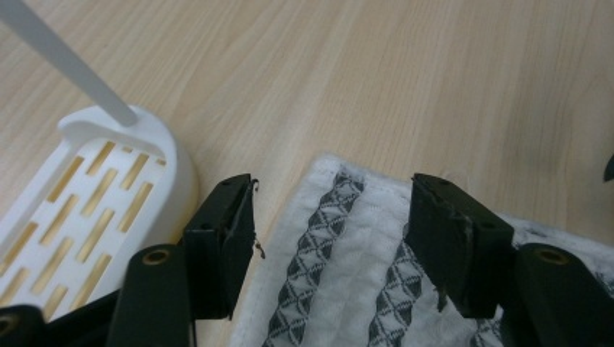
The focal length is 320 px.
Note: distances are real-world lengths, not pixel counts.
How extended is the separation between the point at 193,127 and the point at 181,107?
15 millimetres

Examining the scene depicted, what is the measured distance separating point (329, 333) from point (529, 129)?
0.429 feet

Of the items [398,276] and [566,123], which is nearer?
[398,276]

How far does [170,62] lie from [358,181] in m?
0.122

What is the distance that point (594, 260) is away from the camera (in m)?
0.124

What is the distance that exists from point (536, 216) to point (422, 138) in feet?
0.190

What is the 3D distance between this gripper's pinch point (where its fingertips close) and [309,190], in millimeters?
29

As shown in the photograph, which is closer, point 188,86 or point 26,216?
point 26,216

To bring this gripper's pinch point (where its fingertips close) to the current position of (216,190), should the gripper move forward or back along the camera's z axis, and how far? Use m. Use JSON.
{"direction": "back", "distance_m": 0.026}

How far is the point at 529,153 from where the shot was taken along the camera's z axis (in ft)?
0.472

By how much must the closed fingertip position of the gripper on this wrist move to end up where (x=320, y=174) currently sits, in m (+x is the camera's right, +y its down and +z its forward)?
(-0.003, -0.007, 0.029)

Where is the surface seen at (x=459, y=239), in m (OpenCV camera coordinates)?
(0.035, 0.015, 0.071)

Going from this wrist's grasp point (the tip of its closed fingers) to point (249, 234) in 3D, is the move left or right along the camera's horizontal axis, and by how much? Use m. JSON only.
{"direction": "left", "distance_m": 0.026}

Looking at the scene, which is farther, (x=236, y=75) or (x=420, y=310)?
(x=236, y=75)

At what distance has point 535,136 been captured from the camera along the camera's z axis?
5.79 inches

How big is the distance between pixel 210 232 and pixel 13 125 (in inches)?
6.52

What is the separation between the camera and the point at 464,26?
17.5cm

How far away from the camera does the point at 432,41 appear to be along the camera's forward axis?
17.2cm

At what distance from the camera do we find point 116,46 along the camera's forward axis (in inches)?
7.05

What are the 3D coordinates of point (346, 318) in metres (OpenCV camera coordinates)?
(0.015, 0.056, 0.120)

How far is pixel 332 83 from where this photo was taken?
0.163 meters

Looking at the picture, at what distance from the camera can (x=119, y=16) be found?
0.188 metres

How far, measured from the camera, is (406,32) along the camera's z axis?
0.175m

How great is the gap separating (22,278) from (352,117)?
0.151 meters

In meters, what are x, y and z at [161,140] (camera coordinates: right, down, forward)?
(-0.057, -0.013, 0.124)
